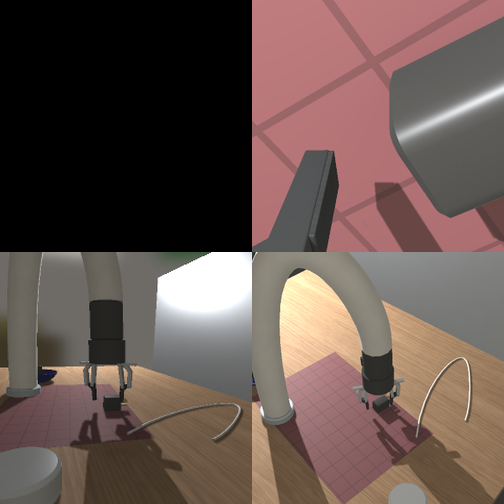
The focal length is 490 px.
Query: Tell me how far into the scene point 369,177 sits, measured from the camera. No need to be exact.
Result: approx. 0.14m
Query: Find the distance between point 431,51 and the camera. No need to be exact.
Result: approx. 0.12m
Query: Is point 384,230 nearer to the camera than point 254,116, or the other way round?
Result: point 254,116
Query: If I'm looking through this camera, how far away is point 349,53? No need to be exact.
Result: approx. 0.12m
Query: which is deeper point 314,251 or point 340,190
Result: point 340,190
